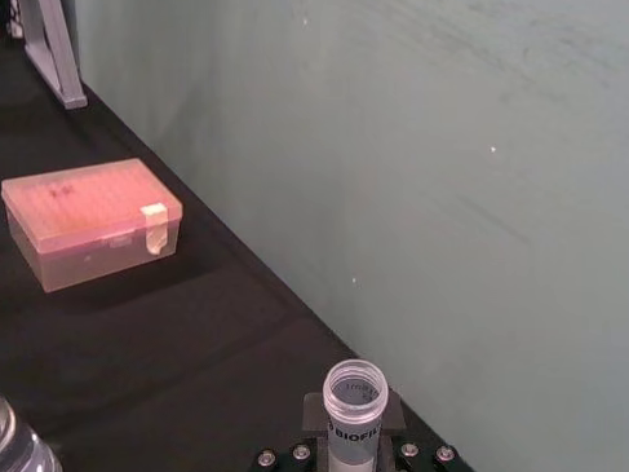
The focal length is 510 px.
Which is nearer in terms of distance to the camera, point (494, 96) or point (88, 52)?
point (494, 96)

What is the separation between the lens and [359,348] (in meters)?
0.990

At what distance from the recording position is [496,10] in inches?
23.92

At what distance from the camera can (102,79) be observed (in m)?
1.498

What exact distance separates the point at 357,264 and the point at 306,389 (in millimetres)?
548

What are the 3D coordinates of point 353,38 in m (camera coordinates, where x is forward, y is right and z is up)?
(0.775, 0.060, 0.304)

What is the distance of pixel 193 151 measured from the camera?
1231 millimetres

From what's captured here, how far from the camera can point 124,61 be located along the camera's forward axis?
4.447 feet

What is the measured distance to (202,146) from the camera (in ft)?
3.914

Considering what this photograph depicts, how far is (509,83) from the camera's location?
62.0cm

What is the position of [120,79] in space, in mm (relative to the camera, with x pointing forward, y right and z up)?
(1411, -535, 433)

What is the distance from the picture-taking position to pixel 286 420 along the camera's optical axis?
0.363 m

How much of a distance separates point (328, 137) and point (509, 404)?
516 millimetres

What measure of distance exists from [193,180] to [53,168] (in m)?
0.759

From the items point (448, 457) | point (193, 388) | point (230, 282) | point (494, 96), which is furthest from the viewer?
point (494, 96)

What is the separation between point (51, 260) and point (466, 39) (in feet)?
1.788

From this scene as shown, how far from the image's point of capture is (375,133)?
2.623ft

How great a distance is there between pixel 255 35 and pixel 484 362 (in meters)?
0.695

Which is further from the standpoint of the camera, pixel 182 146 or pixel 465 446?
pixel 182 146

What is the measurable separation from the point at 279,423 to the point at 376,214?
0.535 meters

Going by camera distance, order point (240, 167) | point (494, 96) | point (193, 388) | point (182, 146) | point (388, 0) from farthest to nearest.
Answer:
point (182, 146) → point (240, 167) → point (388, 0) → point (494, 96) → point (193, 388)

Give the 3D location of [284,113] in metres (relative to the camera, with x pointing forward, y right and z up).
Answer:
(0.941, -0.054, 0.227)
